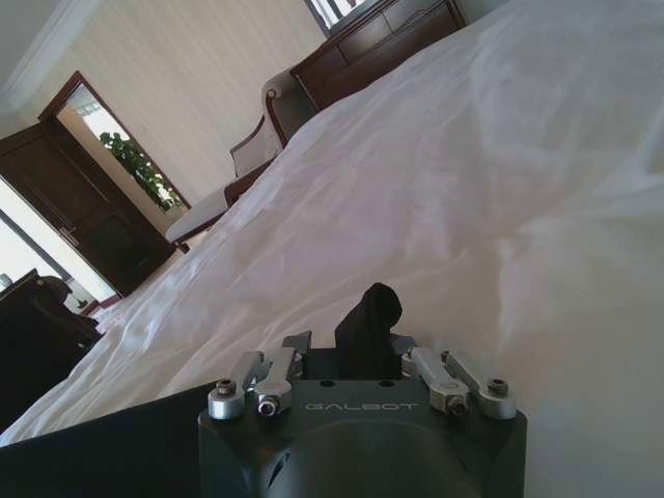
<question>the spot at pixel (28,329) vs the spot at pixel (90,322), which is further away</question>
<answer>The spot at pixel (90,322)</answer>
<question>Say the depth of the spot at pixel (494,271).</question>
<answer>Roughly 0.25 m</answer>
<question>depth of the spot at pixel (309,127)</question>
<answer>Roughly 1.33 m</answer>
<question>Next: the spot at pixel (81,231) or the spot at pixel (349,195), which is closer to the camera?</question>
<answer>The spot at pixel (349,195)</answer>
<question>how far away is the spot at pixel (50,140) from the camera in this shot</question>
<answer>Roughly 4.40 m</answer>
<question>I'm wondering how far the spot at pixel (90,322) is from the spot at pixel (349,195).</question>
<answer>Roughly 3.68 m</answer>
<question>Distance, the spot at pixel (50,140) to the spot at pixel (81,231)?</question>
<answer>Roughly 1.06 m</answer>
